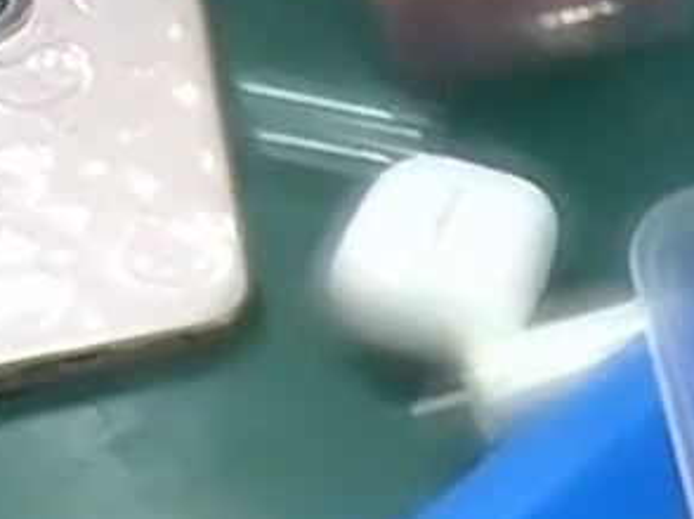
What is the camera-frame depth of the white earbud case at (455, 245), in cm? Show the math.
Edge pixels: (326, 258), (554, 258)
Physical size across the line of sight ≈ 5.0 cm
Apparent size = 554 − 326 = 228 px
Focal length ≈ 1540 px
Distance = focal length × physical size ÷ apparent size = 1540 × 5.0 ÷ 228 = 33.8 cm
